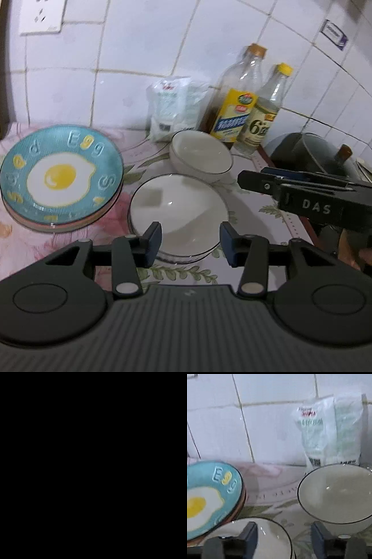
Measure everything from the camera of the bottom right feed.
point (345, 415) depth from viewpoint ... 36 centimeters.
closer to viewer the single white bowl seen at (341, 496) vs point (196, 457) ... The single white bowl seen at (341, 496).
lens-to-point (338, 396) distance ... 36 centimeters.
camera range to point (226, 495) ... 40 centimeters.
camera range to point (317, 510) ... 34 centimeters.
estimated depth of point (285, 495) ... 41 centimeters.
point (188, 477) z distance from camera ... 45 centimeters.
